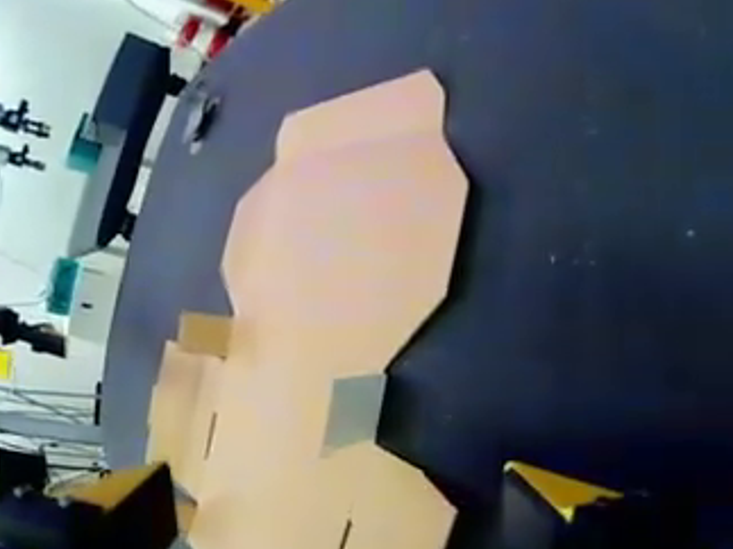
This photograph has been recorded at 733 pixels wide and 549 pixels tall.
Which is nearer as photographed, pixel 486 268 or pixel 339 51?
pixel 486 268

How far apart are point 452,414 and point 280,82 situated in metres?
0.384

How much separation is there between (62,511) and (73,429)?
2020 mm

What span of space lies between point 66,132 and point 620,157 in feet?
10.956

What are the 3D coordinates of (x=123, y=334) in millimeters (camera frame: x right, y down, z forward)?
(-392, 96, 694)

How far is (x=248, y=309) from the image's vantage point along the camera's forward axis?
38.0 cm

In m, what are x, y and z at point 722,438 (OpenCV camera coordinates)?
(0.123, 0.054, 0.121)

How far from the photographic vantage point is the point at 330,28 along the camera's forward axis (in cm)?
41.2

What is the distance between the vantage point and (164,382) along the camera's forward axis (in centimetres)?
41.5

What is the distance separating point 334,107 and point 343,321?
6.82 inches

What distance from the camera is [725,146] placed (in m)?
0.142

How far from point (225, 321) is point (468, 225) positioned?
242mm

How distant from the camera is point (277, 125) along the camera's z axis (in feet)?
1.434

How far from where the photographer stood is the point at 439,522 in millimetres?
189

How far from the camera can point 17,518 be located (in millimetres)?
57

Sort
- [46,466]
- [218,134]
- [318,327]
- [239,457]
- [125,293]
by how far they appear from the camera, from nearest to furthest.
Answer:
[318,327]
[239,457]
[218,134]
[125,293]
[46,466]

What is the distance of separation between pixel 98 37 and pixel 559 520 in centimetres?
368.8

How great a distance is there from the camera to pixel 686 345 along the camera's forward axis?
0.142m

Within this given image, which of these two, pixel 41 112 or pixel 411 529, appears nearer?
pixel 411 529

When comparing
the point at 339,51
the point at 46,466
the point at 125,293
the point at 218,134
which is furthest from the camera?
the point at 46,466

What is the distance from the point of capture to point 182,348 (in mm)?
371

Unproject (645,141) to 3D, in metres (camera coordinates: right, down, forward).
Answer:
(0.118, -0.056, 0.170)

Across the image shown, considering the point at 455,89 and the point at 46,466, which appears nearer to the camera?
the point at 455,89
